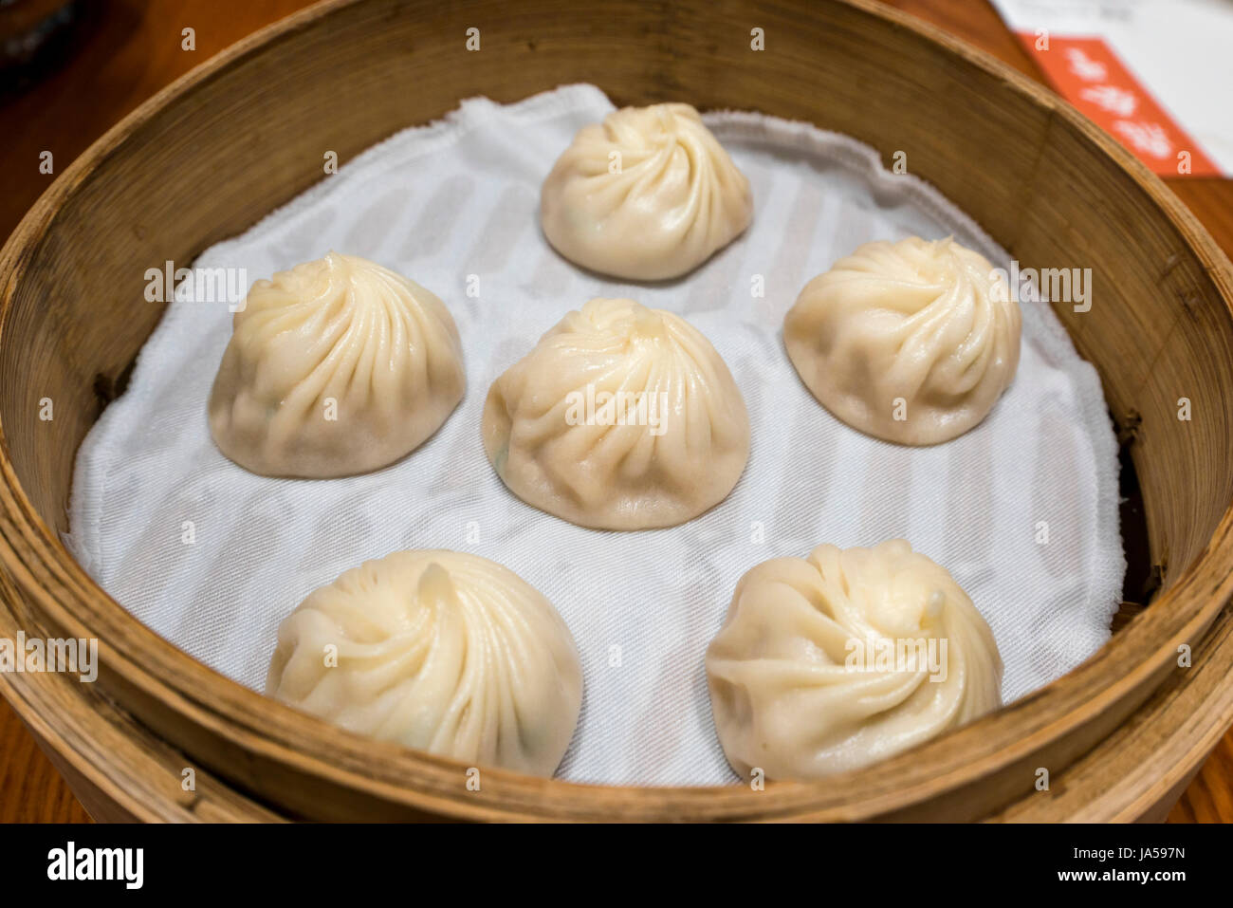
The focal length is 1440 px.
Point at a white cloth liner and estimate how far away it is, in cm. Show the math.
Location: (608, 574)
Edges: (98, 426), (1111, 455)
Size in the image = sqrt((1111 - 98)^2 + (455 - 426)^2) = 1013 px
True size ≈ 19.5 cm
Depth = focal length * true size / size in the image = 1440 * 19.5 / 1013 = 27.7 cm
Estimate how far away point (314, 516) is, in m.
0.270
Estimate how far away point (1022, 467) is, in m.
0.284
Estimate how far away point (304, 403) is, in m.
0.268
